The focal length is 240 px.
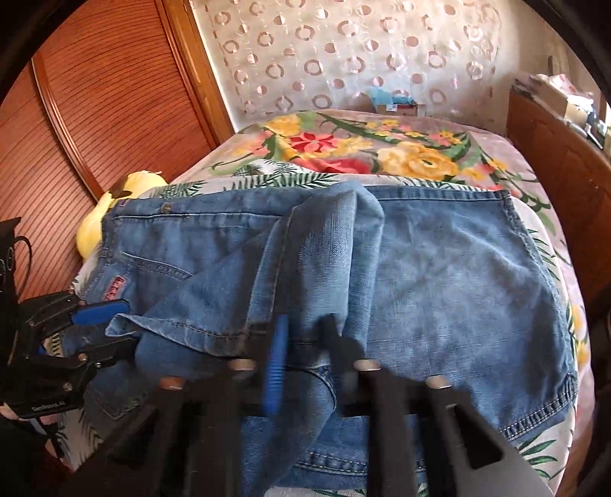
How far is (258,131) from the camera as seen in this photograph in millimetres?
1042

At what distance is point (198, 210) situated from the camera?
0.733 ft

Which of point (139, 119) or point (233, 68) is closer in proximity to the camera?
point (139, 119)

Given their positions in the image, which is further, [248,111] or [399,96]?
[248,111]

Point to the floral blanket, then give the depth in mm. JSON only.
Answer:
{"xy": [382, 149], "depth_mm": 812}

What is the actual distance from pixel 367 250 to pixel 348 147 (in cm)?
84.1

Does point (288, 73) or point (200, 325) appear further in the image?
point (288, 73)

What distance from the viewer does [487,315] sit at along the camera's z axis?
142 mm

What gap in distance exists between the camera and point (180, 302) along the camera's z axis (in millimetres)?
159

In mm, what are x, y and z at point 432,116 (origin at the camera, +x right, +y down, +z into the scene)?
(963, -1080, 1349)

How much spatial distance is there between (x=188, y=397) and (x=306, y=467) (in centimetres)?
8.0

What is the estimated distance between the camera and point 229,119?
74.51 inches

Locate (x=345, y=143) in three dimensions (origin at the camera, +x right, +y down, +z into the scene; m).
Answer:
(0.177, -0.492, 0.901)

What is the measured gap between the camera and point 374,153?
801 mm

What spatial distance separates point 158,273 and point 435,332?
0.236 metres

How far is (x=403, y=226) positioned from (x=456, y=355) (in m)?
0.122

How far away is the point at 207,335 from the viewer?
14.3cm

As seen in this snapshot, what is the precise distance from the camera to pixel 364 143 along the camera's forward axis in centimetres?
87.3
